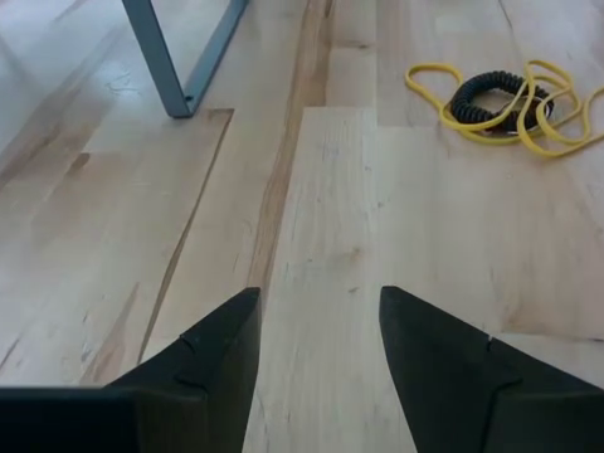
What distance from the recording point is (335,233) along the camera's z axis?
0.609 feet

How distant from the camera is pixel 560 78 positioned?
25.1 centimetres

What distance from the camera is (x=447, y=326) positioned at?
0.081 metres

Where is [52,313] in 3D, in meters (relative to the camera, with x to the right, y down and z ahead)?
(-0.106, 0.037, 0.168)

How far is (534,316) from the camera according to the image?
15.3cm

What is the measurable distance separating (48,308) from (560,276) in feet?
0.695

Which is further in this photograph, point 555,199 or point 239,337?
point 555,199

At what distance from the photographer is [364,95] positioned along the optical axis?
10.08 inches

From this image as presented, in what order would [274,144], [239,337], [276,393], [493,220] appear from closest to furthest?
[239,337]
[276,393]
[493,220]
[274,144]

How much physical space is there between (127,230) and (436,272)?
5.66 inches

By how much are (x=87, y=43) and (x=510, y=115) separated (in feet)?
1.101

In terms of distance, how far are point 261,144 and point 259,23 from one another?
161 millimetres

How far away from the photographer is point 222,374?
0.064 m

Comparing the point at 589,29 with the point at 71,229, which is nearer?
the point at 71,229

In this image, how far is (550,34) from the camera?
28.5cm

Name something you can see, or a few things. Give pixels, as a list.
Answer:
- small dark ring [496,93]

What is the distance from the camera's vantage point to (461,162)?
20.9cm

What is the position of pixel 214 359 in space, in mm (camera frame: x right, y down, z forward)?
(-14, 22, 65)
